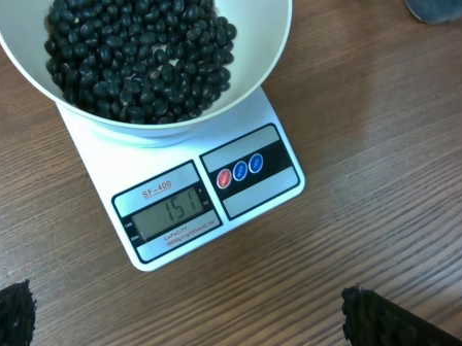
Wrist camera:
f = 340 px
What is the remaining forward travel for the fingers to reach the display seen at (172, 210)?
0.149 m
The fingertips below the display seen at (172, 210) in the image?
yes
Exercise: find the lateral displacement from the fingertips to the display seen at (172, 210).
left: 0.018 m
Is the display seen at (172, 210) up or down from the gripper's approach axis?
down
